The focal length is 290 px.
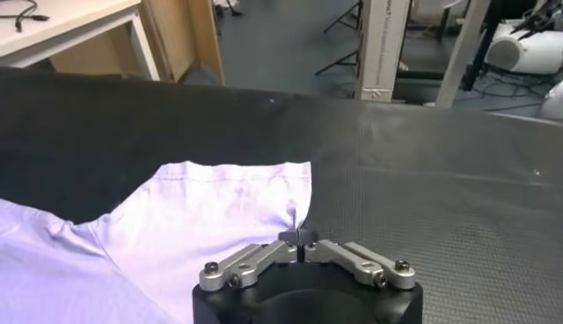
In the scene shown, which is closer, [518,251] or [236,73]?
[518,251]

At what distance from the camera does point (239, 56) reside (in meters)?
2.59

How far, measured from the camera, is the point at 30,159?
0.31 m

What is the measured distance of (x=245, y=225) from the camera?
0.25 meters

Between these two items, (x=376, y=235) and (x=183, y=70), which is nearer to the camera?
(x=376, y=235)

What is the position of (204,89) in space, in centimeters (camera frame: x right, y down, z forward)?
(-11.2, -11.0, 41.1)

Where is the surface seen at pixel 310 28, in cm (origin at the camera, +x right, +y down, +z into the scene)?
(28.6, -146.1, 305.5)

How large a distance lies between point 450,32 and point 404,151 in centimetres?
309.5

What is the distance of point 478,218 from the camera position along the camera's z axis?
231 mm

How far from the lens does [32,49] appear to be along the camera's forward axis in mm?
676

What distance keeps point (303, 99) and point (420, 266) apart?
0.814 feet

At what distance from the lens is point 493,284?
0.631ft

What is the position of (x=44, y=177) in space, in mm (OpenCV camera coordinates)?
(-244, 11, 292)

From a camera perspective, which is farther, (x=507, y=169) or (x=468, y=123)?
(x=468, y=123)

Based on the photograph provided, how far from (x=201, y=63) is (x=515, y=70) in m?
2.29

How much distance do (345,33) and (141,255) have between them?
310.8 cm

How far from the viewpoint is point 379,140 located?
309 mm

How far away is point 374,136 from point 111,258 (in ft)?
0.91

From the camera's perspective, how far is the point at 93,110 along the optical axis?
0.38 meters

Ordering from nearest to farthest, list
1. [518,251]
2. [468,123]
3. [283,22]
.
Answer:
[518,251] < [468,123] < [283,22]

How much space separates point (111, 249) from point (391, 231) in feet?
0.77

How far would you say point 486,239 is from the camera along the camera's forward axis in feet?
0.71

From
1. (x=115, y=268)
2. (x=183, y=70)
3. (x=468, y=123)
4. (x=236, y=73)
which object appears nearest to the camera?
(x=115, y=268)
